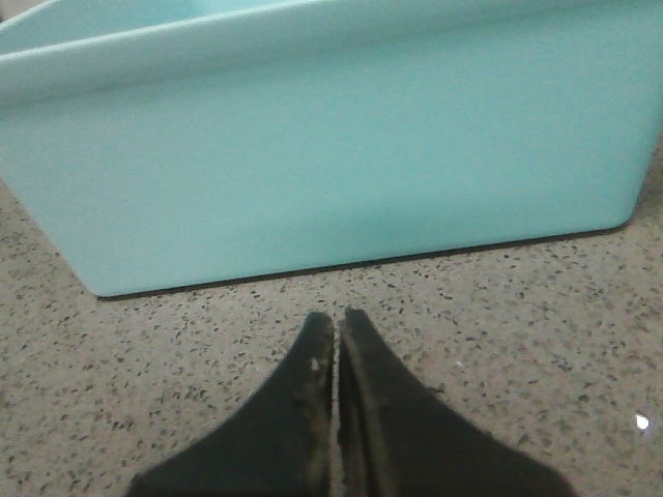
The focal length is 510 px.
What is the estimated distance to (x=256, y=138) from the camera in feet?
0.545

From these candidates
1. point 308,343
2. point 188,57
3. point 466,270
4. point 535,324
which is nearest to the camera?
point 308,343

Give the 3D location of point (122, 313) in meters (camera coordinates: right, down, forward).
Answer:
(-0.085, 0.035, 0.209)

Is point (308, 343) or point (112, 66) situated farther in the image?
point (112, 66)

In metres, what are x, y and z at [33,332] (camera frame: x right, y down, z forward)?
(-0.121, 0.043, 0.209)

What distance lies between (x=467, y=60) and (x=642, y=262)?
0.328 ft

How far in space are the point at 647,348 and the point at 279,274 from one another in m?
0.131

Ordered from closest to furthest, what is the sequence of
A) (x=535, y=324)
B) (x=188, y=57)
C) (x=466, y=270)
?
(x=188, y=57), (x=535, y=324), (x=466, y=270)

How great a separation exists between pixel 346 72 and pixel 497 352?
10.0cm

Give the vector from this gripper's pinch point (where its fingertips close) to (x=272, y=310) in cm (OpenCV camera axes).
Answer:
(-2.2, -0.1, 8.0)

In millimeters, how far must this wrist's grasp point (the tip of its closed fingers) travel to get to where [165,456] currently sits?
72

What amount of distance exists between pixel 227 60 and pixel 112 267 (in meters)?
0.099

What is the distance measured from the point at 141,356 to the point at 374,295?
8.9 cm

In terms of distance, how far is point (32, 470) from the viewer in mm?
158

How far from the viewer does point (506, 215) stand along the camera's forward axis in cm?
19.0

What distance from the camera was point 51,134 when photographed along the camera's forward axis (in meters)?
0.164

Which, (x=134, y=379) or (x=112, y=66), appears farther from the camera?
(x=134, y=379)

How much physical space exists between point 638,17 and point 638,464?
12.1 cm

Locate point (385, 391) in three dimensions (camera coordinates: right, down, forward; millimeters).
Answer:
(8, 25, 77)

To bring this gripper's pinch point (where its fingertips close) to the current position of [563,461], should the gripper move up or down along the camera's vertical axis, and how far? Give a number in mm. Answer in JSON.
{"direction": "down", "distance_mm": 28}

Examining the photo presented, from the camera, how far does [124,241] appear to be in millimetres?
193

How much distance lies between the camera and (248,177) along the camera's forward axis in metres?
0.175

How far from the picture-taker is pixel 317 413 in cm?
7.1

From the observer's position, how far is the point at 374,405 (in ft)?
0.239

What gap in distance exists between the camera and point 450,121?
164 mm

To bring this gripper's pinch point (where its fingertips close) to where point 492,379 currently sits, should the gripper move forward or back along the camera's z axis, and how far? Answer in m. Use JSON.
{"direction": "forward", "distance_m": 0.040}

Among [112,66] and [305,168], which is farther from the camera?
[305,168]
